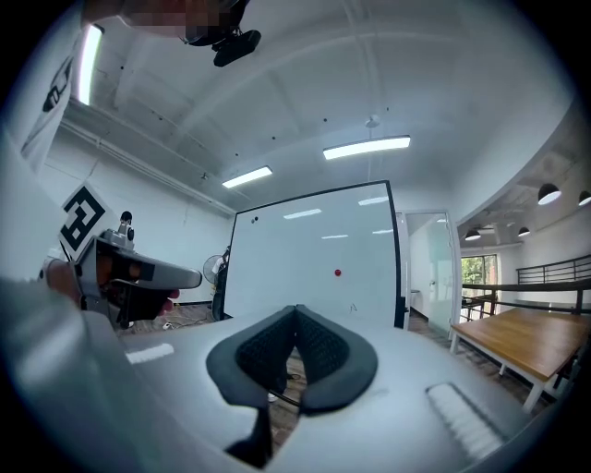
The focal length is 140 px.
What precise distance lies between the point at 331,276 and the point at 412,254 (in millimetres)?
3046

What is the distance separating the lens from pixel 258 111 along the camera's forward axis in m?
1.778

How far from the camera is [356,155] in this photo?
2288mm

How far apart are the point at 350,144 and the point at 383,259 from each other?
1.601 metres

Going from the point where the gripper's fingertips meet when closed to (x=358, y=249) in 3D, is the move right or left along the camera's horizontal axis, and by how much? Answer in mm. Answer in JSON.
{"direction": "right", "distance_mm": 298}

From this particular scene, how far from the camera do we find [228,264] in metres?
1.048

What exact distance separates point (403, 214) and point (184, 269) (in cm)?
344.5

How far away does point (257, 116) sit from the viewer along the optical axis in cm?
187.6

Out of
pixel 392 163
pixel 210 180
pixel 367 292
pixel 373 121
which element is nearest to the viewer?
pixel 367 292

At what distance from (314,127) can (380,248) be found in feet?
7.975

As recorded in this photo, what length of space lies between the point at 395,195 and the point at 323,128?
2.080 meters

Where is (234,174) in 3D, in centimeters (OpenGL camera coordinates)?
(-148.4, 146.4, -306.2)

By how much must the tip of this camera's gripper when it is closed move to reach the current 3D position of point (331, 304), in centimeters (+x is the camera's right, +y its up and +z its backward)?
(17.9, -27.6, -50.0)

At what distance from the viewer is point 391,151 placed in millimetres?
1980

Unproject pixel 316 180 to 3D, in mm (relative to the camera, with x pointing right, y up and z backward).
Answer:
(473, 1234, -3046)

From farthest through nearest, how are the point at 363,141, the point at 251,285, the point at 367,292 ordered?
the point at 363,141, the point at 251,285, the point at 367,292

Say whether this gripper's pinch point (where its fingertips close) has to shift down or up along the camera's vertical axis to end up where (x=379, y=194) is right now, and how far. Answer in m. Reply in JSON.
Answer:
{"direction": "up", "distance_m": 0.251}

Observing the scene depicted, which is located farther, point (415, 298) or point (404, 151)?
point (415, 298)

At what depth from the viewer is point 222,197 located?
350.6cm

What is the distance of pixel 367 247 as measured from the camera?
0.590m

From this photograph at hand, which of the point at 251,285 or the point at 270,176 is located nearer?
the point at 251,285

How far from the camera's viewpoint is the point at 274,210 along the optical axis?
930mm

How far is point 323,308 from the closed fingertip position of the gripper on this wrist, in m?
0.612

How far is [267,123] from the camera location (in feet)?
6.597

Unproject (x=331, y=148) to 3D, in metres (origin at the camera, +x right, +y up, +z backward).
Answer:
(0.472, 1.120, -1.611)

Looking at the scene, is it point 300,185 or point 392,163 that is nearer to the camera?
point 392,163

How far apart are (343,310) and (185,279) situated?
2.074ft
